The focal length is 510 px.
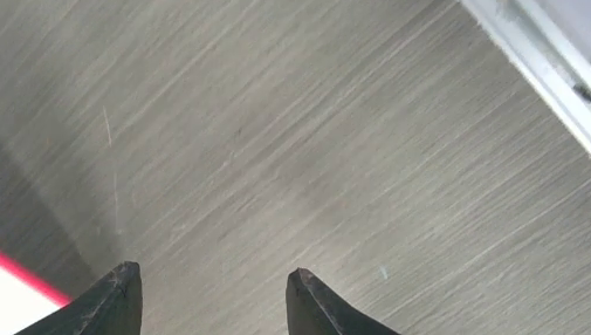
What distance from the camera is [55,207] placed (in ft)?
1.248

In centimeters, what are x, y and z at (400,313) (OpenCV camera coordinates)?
(7.1, 10.0, 35.1)

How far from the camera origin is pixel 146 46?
1.206ft

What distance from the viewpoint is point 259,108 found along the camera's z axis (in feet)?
1.178

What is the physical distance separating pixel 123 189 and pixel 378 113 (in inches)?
7.59

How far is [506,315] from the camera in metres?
0.344

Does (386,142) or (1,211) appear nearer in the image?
(386,142)

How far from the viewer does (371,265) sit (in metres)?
0.352

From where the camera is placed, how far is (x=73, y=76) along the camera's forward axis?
1.232ft

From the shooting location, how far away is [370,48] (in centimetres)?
34.9

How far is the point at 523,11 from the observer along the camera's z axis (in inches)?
13.36

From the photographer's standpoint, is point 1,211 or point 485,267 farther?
point 1,211

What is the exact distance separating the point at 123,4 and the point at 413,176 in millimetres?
240

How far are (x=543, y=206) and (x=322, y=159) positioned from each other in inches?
5.54

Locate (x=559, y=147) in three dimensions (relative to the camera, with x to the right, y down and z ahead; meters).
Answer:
(0.161, -0.011, 0.338)

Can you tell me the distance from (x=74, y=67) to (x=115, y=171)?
0.086 metres

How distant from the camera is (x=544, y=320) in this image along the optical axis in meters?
0.341

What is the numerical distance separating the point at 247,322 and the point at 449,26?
0.791 ft

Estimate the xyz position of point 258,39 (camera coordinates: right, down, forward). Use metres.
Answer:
(-0.027, -0.088, 0.358)

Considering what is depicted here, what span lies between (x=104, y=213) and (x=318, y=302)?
306 mm
